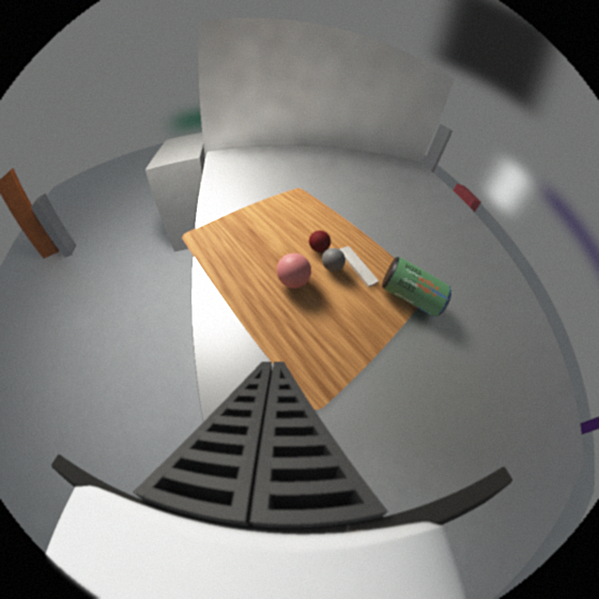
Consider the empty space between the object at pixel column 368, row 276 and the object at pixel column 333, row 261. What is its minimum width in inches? 0.8 inches
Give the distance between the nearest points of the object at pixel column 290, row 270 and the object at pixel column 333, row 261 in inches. 1.2 inches
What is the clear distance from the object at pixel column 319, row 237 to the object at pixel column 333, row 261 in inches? 0.3 inches
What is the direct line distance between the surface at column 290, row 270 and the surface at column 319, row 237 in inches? 4.1 inches
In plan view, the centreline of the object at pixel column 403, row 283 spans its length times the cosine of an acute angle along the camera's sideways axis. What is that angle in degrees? 28 deg
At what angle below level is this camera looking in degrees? 57 deg
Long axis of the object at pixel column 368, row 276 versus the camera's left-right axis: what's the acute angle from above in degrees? 60 deg
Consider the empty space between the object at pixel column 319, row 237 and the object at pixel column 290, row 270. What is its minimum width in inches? 1.9 inches
